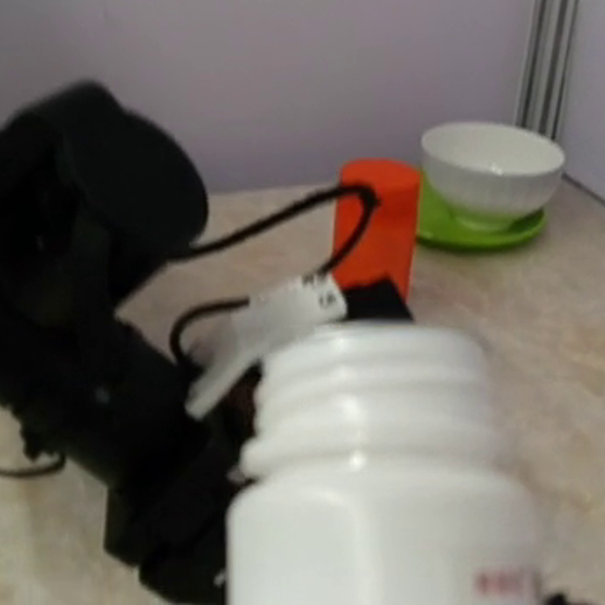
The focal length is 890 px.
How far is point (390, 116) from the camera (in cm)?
88.6
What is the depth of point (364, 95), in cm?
86.1
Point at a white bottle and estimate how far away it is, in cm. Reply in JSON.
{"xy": [382, 500], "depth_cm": 7.8}
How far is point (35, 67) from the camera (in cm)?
70.1
